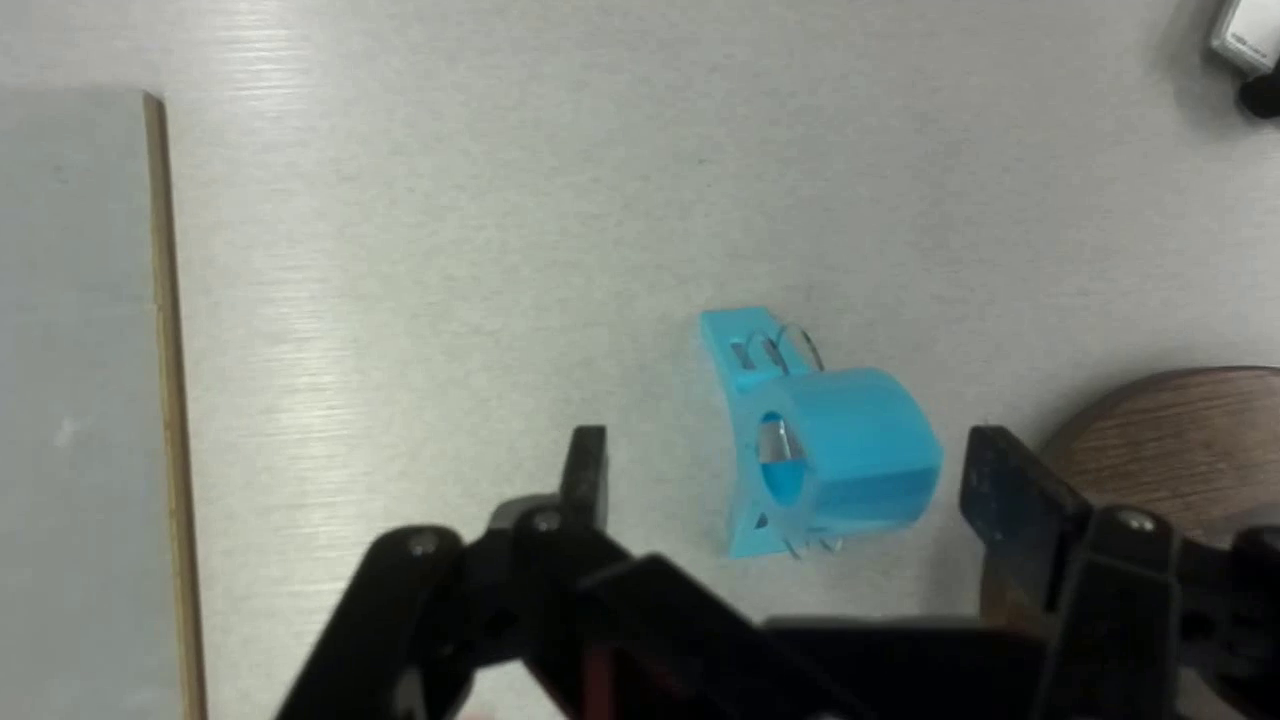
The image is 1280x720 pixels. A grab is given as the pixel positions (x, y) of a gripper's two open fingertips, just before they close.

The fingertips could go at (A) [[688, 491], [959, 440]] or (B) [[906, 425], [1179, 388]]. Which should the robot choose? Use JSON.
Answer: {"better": "A", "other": "finger_hits_object"}

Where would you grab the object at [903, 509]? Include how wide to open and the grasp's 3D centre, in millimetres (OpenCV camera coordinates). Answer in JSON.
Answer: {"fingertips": [[678, 445], [966, 430]], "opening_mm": 62, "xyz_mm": [38, 16, 155]}

